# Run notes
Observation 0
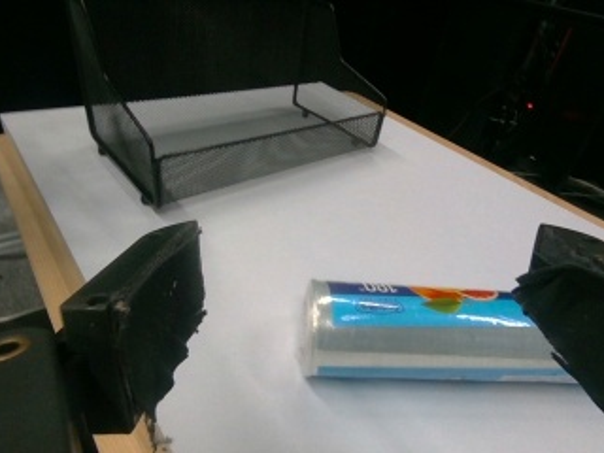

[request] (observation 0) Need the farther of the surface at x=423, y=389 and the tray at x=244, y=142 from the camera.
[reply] I think the tray at x=244, y=142.
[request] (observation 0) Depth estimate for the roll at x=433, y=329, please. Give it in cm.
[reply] Around 24.2 centimetres.
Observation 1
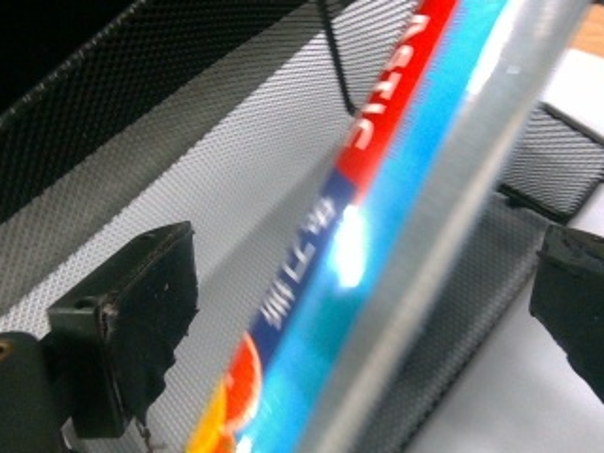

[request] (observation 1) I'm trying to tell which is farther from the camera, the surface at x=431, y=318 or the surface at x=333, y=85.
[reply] The surface at x=333, y=85 is the more distant one.
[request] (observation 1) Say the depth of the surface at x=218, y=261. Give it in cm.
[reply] Maybe 28.5 centimetres.
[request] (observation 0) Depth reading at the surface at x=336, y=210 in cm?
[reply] Looks like 42.9 centimetres.
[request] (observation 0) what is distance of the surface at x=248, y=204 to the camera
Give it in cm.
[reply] 41.7 centimetres, roughly.
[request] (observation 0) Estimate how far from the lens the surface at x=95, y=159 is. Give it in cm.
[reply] 45.0 centimetres.
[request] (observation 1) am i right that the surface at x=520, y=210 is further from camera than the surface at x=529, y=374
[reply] yep
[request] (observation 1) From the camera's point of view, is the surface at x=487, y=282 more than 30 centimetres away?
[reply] nope
